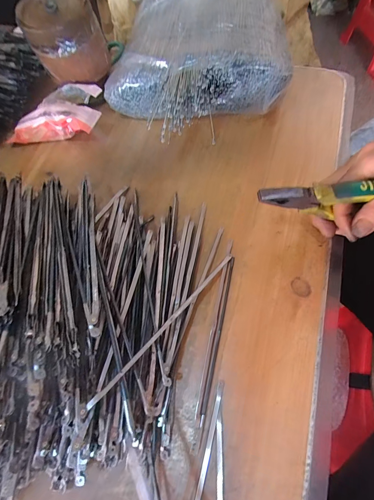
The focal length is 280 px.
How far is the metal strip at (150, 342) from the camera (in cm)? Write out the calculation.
Opposite edges: (232, 256), (87, 410)
True size: about 18.5 cm
Size in pixels = sqrt((232 - 87)^2 + (410 - 256)^2) = 212 px
Depth = focal length * true size / size in pixels = 280 * 18.5 / 212 = 24.4 cm
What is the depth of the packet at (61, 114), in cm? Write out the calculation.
Opposite edges: (15, 127), (100, 116)
True size: about 11.5 cm
Size in pixels = sqrt((100 - 15)^2 + (127 - 116)^2) = 86 px
Depth = focal length * true size / size in pixels = 280 * 11.5 / 86 = 37.4 cm
